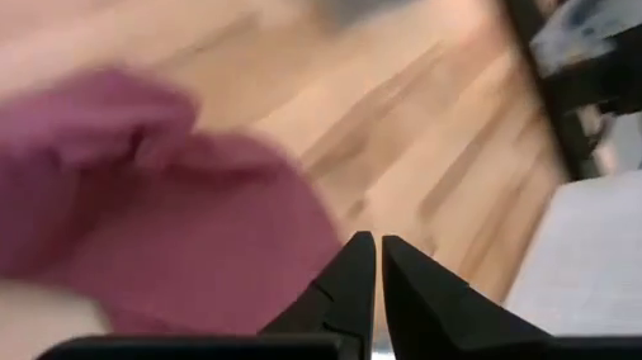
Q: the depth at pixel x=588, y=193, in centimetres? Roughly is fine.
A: 46
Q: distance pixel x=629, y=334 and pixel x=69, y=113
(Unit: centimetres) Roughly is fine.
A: 40
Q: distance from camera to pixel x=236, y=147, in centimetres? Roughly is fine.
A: 25
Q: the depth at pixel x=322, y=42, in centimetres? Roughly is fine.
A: 30
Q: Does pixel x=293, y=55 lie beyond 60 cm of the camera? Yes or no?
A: no
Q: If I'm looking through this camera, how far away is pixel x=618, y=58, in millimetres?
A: 441
